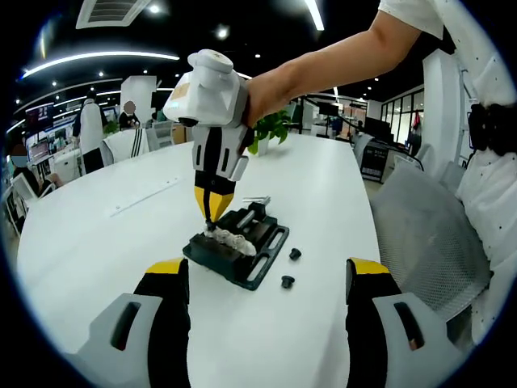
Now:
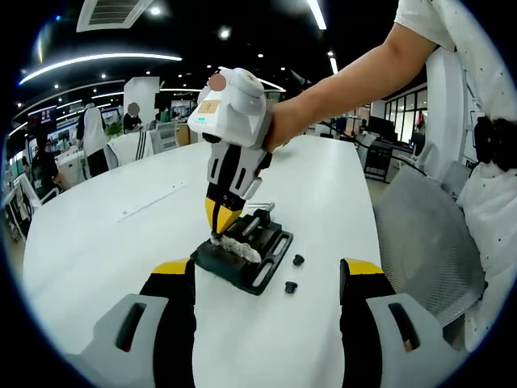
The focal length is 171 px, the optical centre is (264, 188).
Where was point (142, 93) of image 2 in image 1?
[139, 92]
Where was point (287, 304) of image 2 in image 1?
[284, 299]
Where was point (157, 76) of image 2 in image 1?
[154, 75]
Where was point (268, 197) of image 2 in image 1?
[263, 192]
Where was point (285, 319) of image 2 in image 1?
[282, 315]
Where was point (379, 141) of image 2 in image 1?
[375, 141]
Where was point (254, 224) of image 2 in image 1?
[249, 217]
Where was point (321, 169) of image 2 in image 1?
[317, 166]
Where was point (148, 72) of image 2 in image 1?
[145, 71]
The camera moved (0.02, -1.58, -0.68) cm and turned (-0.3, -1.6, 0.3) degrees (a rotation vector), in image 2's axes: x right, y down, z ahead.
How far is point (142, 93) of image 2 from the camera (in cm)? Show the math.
In image 1: (139, 92)
Lens distortion: too large to triangulate
Depth ≈ 396.9 cm
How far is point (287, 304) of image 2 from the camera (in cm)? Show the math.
In image 1: (284, 299)
Lens distortion: too large to triangulate
Depth ≈ 19.6 cm
